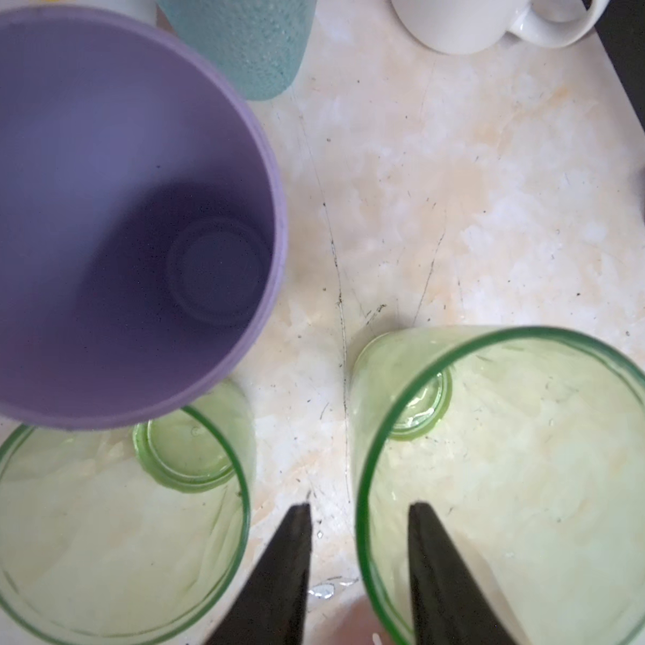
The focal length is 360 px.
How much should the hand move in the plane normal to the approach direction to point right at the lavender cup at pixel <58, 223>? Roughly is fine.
0.10 meters to the left; 0.06 meters up
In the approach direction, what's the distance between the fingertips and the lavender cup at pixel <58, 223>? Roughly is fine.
Approx. 0.06 meters
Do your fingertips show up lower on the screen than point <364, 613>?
No
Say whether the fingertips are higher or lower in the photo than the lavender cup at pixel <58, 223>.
Lower
